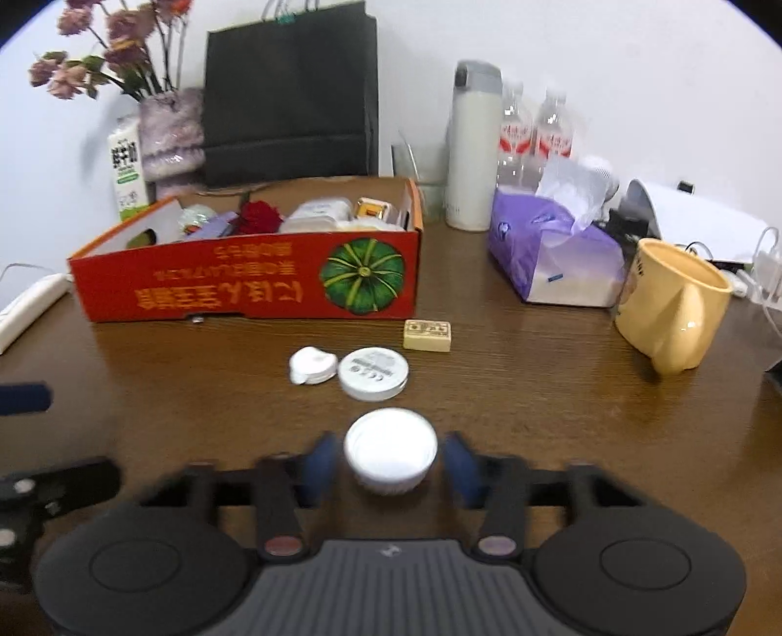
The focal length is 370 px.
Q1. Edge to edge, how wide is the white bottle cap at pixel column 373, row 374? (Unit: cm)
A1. 4.1 cm wide.

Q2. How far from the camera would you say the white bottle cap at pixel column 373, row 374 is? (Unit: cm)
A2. I'd say 21.2 cm.

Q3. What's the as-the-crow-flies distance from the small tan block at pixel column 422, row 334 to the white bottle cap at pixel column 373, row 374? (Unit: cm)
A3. 4.9 cm or so.

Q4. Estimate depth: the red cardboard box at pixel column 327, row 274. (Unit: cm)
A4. That's 25.1 cm.

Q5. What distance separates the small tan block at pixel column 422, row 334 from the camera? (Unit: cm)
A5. Depth: 24.1 cm.

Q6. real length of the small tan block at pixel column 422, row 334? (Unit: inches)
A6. around 1.2 in

